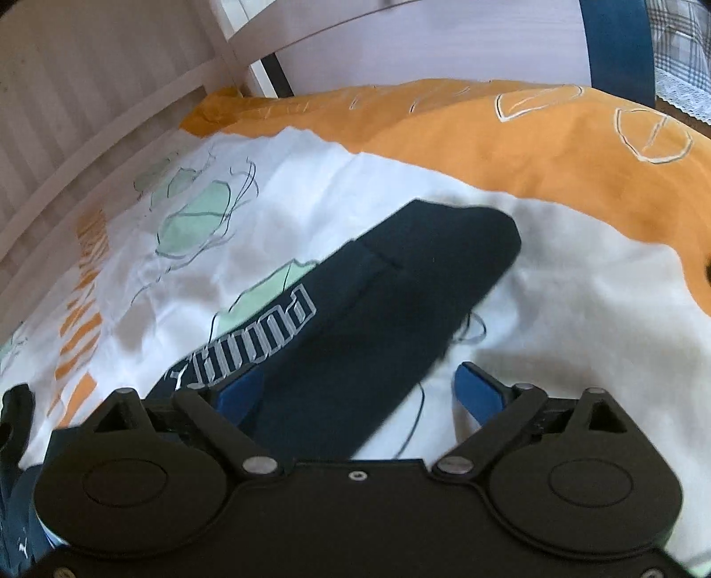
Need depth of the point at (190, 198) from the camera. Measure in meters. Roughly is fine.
About 0.40 m
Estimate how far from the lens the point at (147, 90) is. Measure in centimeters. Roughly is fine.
About 73 cm
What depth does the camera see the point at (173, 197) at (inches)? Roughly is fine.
About 18 in
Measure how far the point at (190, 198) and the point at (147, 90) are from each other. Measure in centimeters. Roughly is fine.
About 73 cm
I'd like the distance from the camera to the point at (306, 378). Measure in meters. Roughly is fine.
About 0.14 m
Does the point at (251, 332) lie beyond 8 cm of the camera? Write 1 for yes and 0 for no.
1
